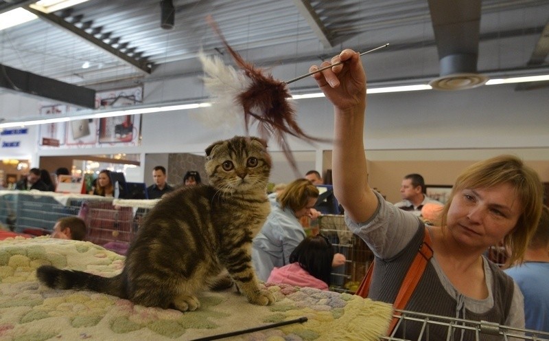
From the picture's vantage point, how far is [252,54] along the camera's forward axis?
2.61 m

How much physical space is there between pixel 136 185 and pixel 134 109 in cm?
189

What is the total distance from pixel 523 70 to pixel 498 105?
1.44 meters

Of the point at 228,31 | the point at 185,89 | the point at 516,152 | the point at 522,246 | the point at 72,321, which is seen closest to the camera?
the point at 72,321

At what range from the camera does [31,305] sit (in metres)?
0.76

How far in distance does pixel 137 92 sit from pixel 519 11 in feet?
22.0

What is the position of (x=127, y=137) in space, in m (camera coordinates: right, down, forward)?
(-3.24, -0.72, 7.94)

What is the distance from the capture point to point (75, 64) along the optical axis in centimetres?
695

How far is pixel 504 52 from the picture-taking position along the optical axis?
4633 mm

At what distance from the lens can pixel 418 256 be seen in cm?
108

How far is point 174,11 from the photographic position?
375 centimetres

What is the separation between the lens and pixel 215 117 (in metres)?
0.78

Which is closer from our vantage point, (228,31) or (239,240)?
(239,240)

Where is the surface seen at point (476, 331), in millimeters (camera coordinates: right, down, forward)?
(383, 304, 679)

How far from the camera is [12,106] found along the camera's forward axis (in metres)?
9.88

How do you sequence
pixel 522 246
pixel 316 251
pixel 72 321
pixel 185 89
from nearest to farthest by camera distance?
pixel 72 321 < pixel 522 246 < pixel 316 251 < pixel 185 89

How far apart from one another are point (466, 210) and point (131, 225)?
245 centimetres

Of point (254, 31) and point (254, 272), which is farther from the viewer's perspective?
point (254, 31)

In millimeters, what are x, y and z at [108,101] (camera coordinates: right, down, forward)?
(-3723, -1549, 8055)

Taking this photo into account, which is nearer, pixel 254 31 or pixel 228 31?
pixel 228 31

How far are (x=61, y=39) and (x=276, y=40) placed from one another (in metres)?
3.76

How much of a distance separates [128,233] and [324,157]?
340cm

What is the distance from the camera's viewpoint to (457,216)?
3.73 feet
